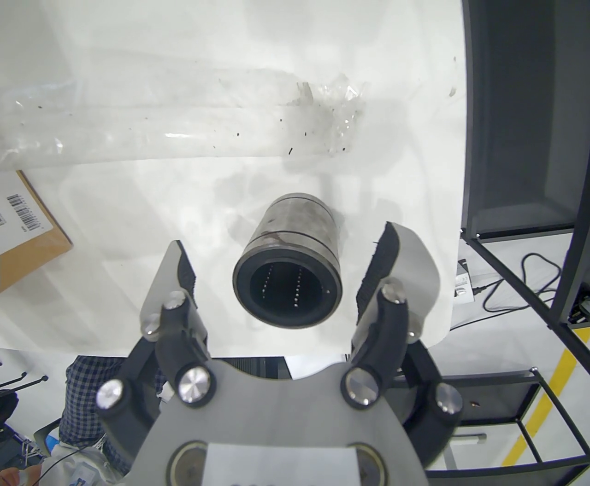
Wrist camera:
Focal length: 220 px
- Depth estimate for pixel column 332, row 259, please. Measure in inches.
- Approximately 4.0 in
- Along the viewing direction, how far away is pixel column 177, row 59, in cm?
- Approximately 12.1 cm
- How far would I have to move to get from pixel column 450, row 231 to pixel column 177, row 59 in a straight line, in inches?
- Approximately 7.9 in
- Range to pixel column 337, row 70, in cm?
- Approximately 11.1 cm
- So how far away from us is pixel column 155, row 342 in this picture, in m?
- Approximately 0.077 m
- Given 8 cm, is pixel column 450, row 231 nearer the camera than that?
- No
